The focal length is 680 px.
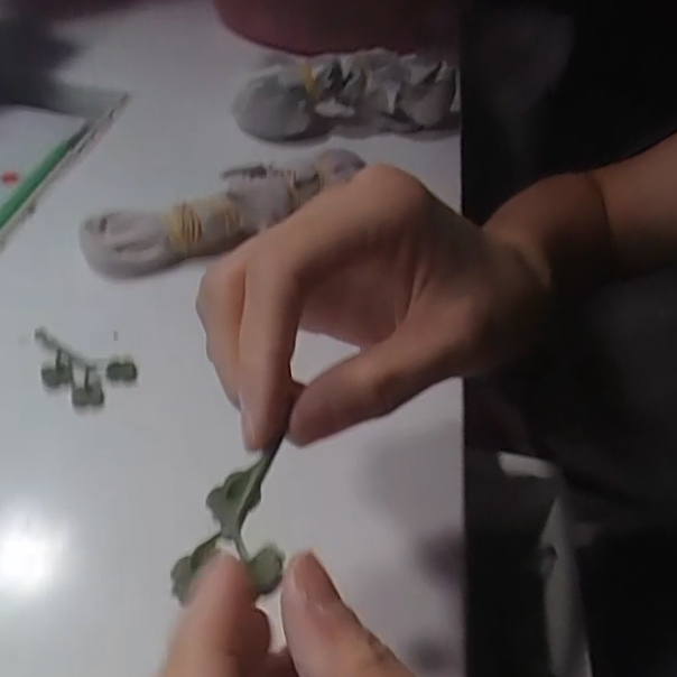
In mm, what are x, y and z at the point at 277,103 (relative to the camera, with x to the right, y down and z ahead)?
(-40, -155, 448)

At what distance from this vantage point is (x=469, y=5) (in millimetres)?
686

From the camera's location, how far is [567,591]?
0.32 meters

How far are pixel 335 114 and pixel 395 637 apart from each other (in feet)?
1.22

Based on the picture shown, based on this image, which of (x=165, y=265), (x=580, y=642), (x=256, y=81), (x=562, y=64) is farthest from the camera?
(x=562, y=64)

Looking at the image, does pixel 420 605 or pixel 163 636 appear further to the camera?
pixel 163 636

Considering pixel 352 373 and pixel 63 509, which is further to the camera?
pixel 63 509

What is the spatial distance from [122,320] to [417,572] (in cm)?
33.1

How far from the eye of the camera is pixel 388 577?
0.26 metres

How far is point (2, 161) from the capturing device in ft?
1.39

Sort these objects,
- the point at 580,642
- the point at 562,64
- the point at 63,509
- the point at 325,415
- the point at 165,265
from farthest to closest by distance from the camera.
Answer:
the point at 562,64
the point at 63,509
the point at 165,265
the point at 580,642
the point at 325,415

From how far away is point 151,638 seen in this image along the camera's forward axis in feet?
2.10

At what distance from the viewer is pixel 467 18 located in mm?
688

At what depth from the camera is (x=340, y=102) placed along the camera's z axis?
18.59 inches

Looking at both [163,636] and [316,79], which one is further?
[163,636]

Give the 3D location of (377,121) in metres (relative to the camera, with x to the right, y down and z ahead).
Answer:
(0.028, -0.157, 0.491)

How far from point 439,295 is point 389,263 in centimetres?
1.7

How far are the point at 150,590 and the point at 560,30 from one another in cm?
76.2

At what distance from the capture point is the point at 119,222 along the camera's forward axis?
367 millimetres

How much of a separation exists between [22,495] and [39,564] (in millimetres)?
70

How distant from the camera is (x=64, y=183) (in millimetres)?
402

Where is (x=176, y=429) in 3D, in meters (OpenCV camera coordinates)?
(-0.145, 0.082, 0.607)

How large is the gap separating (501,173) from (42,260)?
570mm
